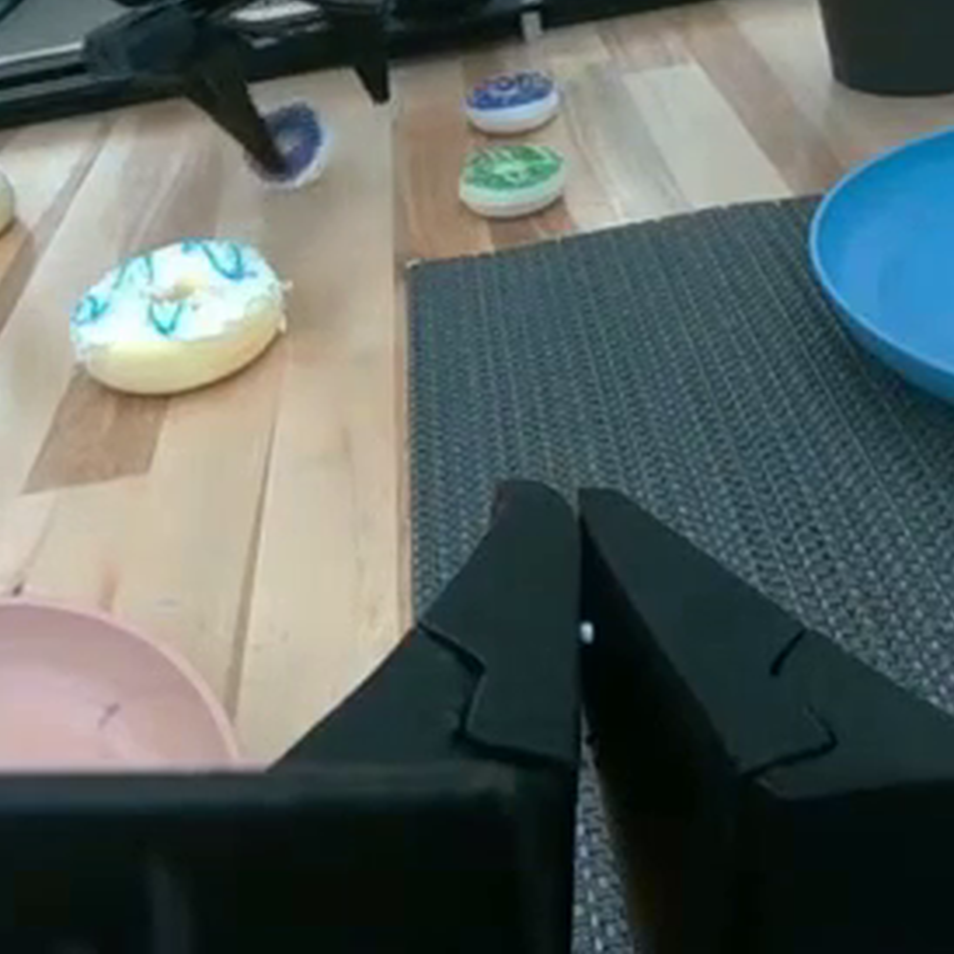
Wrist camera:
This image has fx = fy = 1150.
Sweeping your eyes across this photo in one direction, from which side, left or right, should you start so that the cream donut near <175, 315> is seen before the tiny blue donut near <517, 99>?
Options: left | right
left
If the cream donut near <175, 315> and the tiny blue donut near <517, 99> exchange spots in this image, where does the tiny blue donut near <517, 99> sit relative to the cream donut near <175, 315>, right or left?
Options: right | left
left
